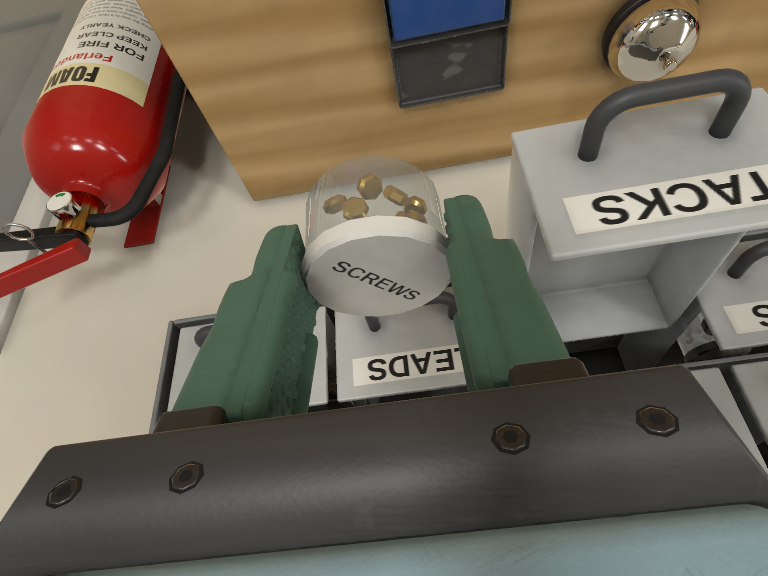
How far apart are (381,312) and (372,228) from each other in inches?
1.65

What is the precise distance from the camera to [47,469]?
69 millimetres

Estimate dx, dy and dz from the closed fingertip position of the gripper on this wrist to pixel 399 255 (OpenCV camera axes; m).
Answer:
(0.006, 0.003, -0.021)

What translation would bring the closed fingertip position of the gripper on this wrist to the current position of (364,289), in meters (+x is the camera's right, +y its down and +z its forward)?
(-0.004, 0.013, -0.007)

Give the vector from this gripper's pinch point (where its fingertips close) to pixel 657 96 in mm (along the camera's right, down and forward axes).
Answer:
(100, -56, 17)

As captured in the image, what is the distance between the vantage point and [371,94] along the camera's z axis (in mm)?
494

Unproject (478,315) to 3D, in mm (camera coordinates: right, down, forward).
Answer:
(19, 6, 96)

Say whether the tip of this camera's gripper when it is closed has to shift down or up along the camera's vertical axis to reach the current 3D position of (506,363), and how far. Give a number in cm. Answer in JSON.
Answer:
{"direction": "down", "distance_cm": 2.6}

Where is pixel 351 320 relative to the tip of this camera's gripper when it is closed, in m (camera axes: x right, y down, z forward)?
(-0.020, 0.034, 0.164)

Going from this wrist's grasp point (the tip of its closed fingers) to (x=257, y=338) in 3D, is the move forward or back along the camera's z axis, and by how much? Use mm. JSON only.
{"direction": "back", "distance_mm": 50}

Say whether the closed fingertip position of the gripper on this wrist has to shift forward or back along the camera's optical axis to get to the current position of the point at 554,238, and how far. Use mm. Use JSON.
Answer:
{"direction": "forward", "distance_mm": 26}

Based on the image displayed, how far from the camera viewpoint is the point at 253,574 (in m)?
0.05

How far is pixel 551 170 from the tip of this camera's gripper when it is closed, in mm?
90

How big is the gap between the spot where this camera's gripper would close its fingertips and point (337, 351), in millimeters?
165

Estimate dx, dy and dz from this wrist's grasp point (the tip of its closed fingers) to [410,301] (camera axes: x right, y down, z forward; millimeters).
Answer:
(11, 17, 1)

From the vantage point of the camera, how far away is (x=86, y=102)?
1.648 feet

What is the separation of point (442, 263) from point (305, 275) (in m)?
0.04

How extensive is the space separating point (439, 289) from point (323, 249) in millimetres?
41

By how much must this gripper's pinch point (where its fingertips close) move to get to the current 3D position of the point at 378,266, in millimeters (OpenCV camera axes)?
(0, 6, -17)

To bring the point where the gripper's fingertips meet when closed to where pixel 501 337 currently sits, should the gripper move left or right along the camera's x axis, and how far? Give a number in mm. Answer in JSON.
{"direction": "right", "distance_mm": 24}
